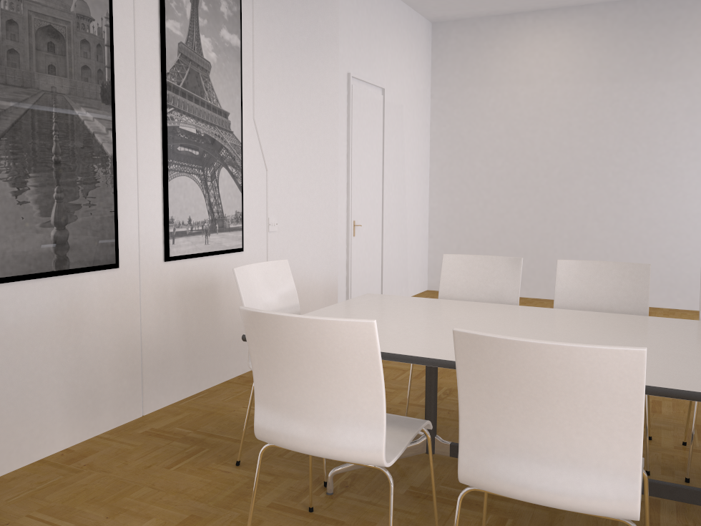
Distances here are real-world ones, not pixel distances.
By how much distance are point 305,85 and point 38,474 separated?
11.2ft

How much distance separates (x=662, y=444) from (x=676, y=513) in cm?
78

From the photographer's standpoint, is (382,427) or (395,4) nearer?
(382,427)

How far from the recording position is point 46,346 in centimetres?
307

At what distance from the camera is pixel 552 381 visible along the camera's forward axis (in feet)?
5.28

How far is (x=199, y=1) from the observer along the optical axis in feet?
12.7

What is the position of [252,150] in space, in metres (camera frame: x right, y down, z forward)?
(-0.70, -0.80, 4.50)

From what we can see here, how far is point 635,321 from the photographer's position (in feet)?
9.37

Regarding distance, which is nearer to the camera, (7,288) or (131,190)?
(7,288)

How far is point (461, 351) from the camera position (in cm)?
172

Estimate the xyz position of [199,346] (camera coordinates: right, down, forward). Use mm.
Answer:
(-971, 535, 4099)

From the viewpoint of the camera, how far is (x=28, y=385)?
9.80 feet

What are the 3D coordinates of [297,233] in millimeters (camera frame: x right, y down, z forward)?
(-430, -237, 5109)

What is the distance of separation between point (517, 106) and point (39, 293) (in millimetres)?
6307

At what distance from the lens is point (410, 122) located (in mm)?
7692

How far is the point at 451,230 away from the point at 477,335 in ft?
22.2

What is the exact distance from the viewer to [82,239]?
126 inches

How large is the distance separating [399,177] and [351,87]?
1.60 meters

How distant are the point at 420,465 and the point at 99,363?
175cm

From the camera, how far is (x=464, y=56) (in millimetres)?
8027

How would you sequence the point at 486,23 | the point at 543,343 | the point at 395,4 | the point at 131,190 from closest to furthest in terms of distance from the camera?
the point at 543,343
the point at 131,190
the point at 395,4
the point at 486,23

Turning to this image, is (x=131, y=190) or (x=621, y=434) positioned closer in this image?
(x=621, y=434)

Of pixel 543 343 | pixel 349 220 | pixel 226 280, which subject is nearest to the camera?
pixel 543 343
